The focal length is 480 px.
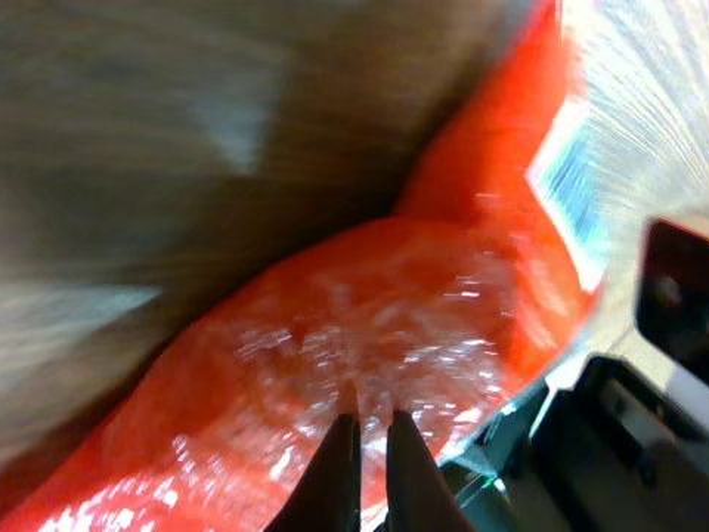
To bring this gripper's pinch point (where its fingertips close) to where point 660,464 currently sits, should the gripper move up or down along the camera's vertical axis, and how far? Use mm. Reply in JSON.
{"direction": "down", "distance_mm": 24}

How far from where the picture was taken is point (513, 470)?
0.186 meters

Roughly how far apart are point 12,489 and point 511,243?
106 millimetres

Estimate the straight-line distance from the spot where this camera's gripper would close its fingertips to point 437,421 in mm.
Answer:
14

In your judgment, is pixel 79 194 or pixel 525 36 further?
pixel 525 36

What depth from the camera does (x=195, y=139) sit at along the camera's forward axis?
0.221ft

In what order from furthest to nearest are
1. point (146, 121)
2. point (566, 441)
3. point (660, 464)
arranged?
point (566, 441)
point (660, 464)
point (146, 121)

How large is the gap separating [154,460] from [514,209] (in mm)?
82

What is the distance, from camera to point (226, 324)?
88mm

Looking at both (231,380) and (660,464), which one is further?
(660,464)

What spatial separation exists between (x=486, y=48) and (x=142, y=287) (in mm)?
76

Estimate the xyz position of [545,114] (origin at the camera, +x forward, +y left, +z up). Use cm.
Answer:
(8.9, -3.6, 2.9)

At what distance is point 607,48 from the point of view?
4.74 inches

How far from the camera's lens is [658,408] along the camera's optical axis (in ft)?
0.503

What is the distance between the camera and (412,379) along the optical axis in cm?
9.3

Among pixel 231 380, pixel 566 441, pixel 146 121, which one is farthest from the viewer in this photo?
pixel 566 441

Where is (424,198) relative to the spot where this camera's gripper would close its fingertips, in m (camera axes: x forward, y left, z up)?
(0.007, -0.012, 0.048)

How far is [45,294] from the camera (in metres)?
0.069

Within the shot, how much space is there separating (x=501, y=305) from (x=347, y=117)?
0.154 ft

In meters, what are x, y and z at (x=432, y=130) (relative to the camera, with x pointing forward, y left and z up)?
(0.099, -0.016, 0.028)

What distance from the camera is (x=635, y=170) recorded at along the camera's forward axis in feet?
0.679

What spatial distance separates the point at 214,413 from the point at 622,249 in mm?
282

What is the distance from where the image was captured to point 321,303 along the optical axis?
0.088 m

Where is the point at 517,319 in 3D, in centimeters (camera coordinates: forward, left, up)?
(9.6, -3.3, -1.1)

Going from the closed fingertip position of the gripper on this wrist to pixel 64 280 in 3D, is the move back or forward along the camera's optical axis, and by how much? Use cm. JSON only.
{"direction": "back", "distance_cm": 2.6}

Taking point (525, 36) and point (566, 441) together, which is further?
point (566, 441)

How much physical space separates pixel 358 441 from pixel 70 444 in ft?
0.187
